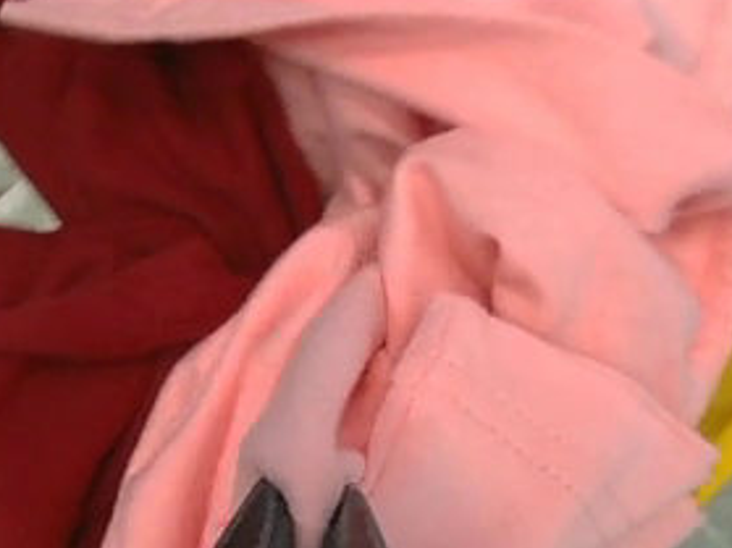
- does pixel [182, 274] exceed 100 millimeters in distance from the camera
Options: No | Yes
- Yes
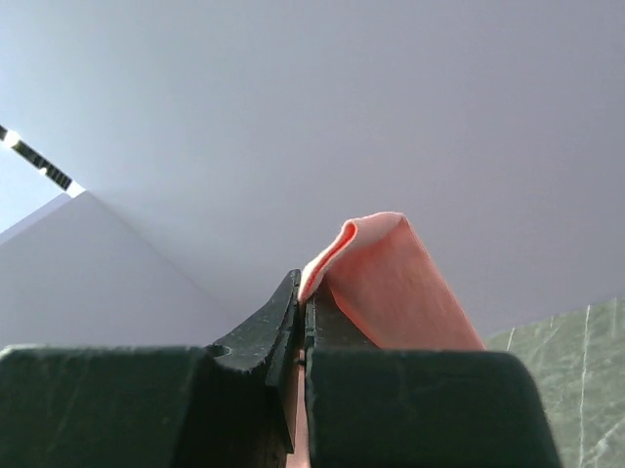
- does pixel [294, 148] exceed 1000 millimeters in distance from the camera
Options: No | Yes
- No
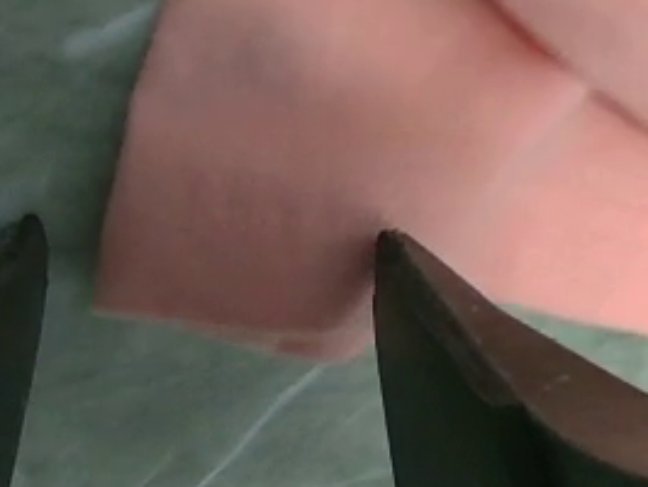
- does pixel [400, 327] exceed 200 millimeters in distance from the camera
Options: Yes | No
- No
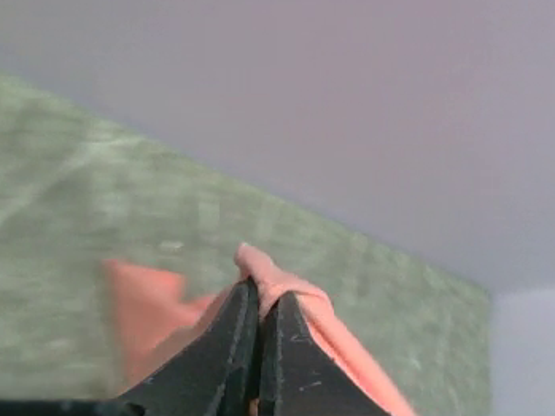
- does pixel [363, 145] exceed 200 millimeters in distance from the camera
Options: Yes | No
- Yes
